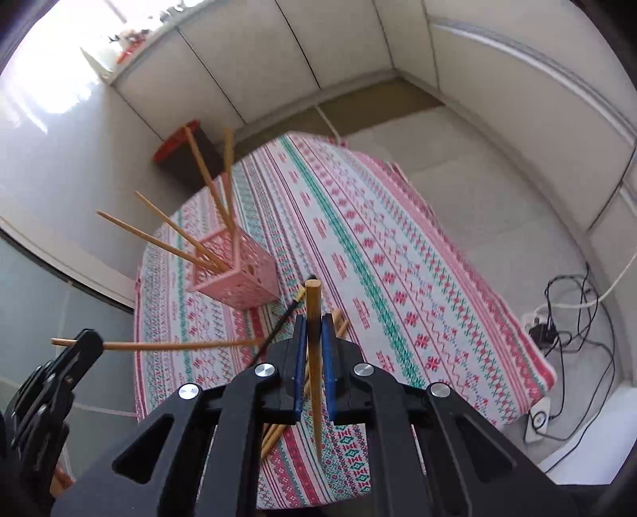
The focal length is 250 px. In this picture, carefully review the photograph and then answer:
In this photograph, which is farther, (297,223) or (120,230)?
(120,230)

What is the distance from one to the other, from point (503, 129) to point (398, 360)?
72.2 centimetres

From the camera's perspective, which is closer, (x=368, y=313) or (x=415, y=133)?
(x=368, y=313)

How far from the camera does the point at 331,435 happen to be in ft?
0.739

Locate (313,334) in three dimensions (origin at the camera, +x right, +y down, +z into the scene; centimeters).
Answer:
(-0.1, 3.4, 11.5)

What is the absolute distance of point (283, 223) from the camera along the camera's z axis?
0.393m

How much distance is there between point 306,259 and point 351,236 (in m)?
0.071

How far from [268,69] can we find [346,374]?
1.187m

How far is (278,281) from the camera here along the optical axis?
34.7 centimetres

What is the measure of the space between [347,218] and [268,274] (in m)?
0.137

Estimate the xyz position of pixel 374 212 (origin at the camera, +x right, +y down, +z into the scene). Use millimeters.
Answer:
(85, -72, 337)

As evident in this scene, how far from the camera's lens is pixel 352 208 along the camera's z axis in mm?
354

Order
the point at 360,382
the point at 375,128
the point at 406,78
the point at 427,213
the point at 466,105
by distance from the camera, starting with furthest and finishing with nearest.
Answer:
the point at 406,78
the point at 375,128
the point at 466,105
the point at 427,213
the point at 360,382

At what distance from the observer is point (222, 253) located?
0.318 metres

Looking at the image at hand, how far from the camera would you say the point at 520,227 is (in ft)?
1.532

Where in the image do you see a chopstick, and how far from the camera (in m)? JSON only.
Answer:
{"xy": [315, 358], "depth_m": 0.119}

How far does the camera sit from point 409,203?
32.4 cm

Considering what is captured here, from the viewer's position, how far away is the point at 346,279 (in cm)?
30.8
